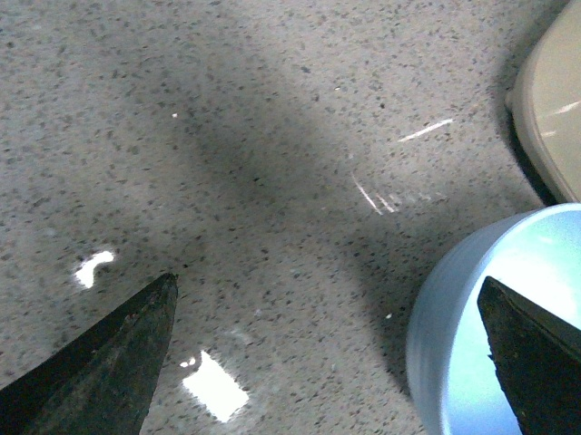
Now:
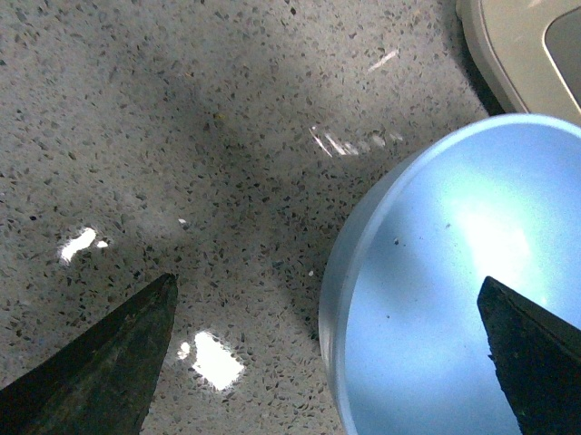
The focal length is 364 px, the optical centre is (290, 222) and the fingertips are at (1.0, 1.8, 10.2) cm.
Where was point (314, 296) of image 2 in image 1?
[391, 336]
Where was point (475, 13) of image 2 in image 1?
[526, 109]
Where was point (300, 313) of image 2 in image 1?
[379, 349]
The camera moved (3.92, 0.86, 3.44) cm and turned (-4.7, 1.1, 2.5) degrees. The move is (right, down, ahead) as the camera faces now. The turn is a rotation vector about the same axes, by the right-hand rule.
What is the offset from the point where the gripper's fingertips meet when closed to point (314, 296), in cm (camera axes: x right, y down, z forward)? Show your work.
Match in image 1: (391, 336)
Lens distortion: small
With the camera's turn undone = (391, 336) rotated by (4.7, -1.1, -2.5) degrees = (386, 299)
Disparity in x = 386 - 314 = 72 px
Pixels from centre = 386 - 290 = 96 px
Depth = (focal length * move right - pixels from centre * move ahead) / disparity = (364 * 3.92 - 96 * 3.44) / 72 = (1426.88 - 330.24) / 72 = 1096.64 / 72 = 15.2 cm
Right of the camera = (x - centre x) * depth / focal length = (314 - 290) * 15.2 / 364 = 1.0 cm
Down from the camera = (y - centre y) * depth / focal length = (296 - 222) * 15.2 / 364 = 3.1 cm
From the fingertips = (right, down, depth) - fingertips = (1.0, 3.1, 15.2) - (1.0, 1.8, 10.2) = (0.0, 1.3, 5.0) cm
Between the fingers? no
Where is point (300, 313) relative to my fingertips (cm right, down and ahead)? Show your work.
Match in image 1: (379, 349)
Lens distortion: small
With the camera's turn undone = (379, 349) rotated by (4.7, -1.1, -2.5) degrees = (374, 312)
Disparity in x = 374 - 300 = 74 px
Pixels from centre = 374 - 290 = 84 px
Depth = (focal length * move right - pixels from centre * move ahead) / disparity = (364 * 3.92 - 84 * 3.44) / 74 = (1426.88 - 288.96) / 74 = 1137.92 / 74 = 15.4 cm
Right of the camera = (x - centre x) * depth / focal length = (300 - 290) * 15.4 / 364 = 0.4 cm
Down from the camera = (y - centre y) * depth / focal length = (313 - 222) * 15.4 / 364 = 3.9 cm
From the fingertips = (right, down, depth) - fingertips = (0.4, 3.9, 15.4) - (1.0, 1.8, 10.2) = (-0.6, 2.1, 5.2) cm
Between the fingers? no
